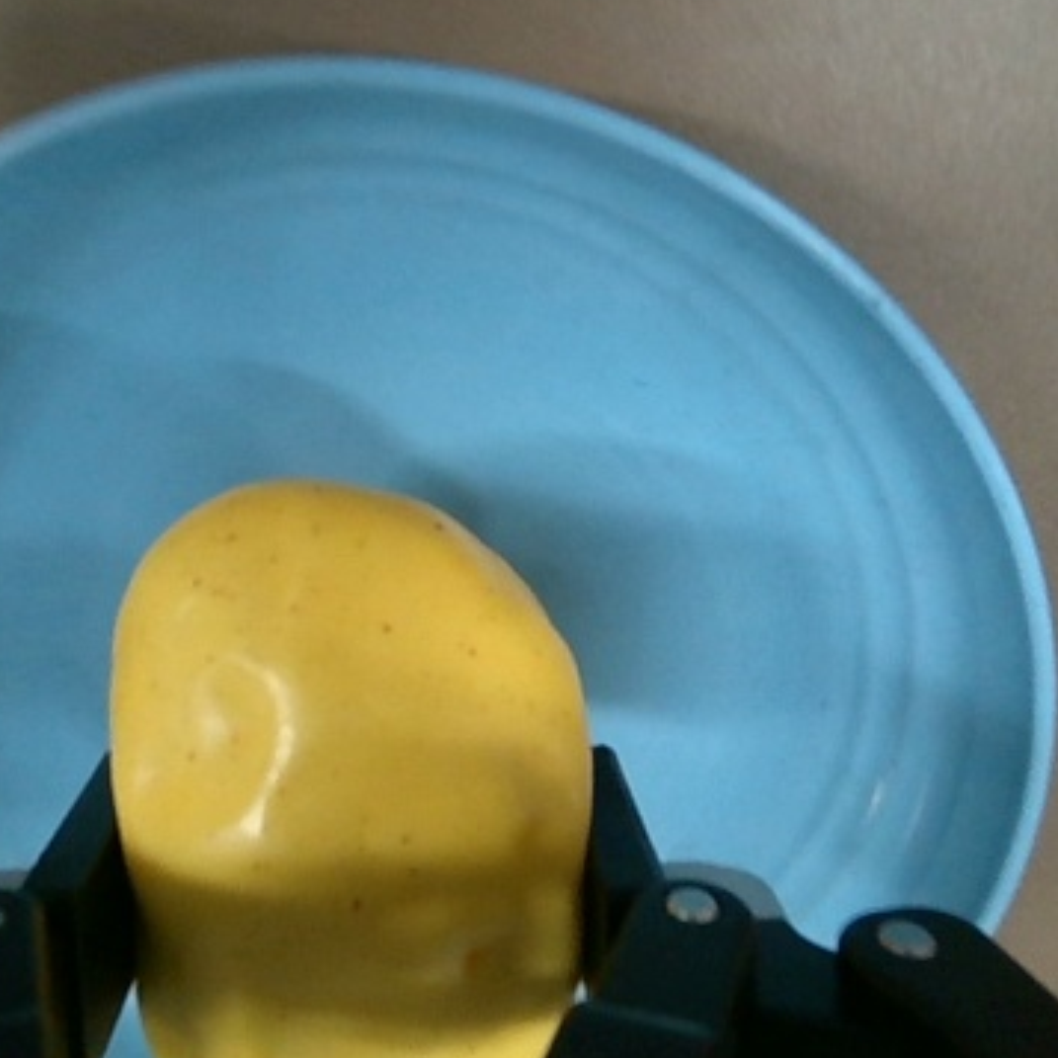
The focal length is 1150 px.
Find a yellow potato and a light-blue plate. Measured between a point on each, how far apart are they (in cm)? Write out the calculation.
Yellow potato: at (354, 777), depth ≈ 12.1 cm
Light-blue plate: at (451, 288), depth ≈ 16.7 cm
Gap in the image plane ≈ 5.6 cm
Depth gap = 16.7 − 12.1 = 4.6 cm
Total distance = √(gap in the image plane² + depth gap²) = √(5.6² + 4.6²) = 7.2 cm
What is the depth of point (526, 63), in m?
0.160
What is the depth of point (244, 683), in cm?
12.4
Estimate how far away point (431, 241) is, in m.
0.164
